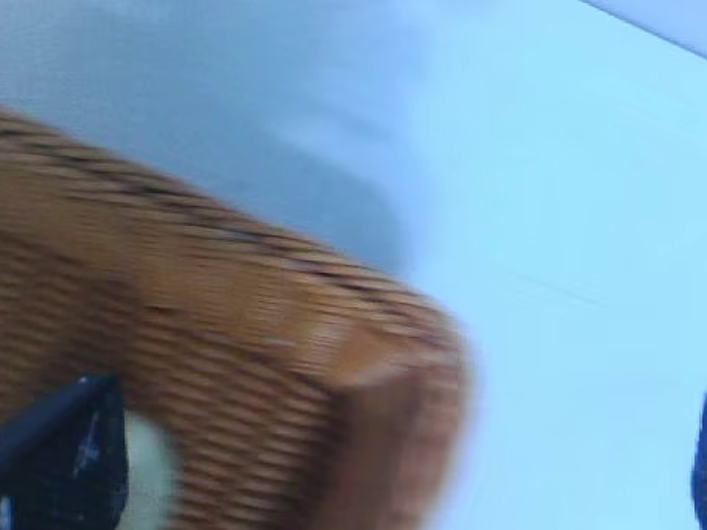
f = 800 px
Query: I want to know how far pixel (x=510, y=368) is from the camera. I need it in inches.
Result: approx. 12.2 in
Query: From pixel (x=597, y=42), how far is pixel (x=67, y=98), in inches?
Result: approx. 8.5 in
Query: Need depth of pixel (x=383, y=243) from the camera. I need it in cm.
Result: approx. 31.7 cm
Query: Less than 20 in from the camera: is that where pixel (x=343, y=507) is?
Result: yep
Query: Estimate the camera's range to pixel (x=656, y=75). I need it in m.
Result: approx. 0.325 m
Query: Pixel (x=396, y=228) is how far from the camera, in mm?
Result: approx. 318 mm
